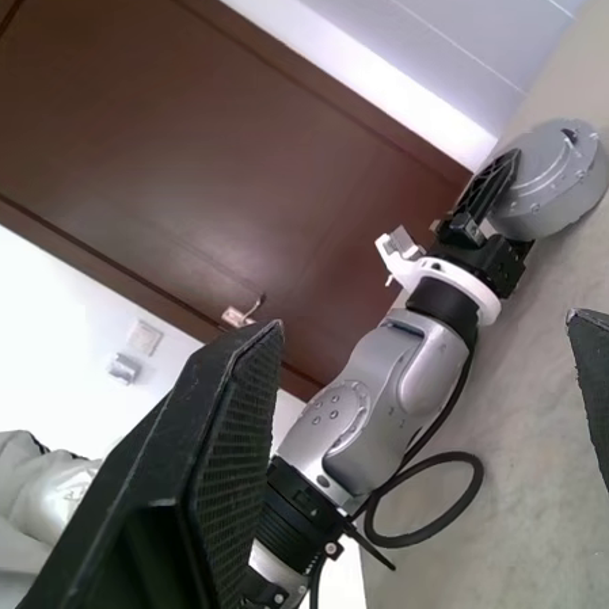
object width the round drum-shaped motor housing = 3.1 inches
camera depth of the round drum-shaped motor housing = 12.7 inches
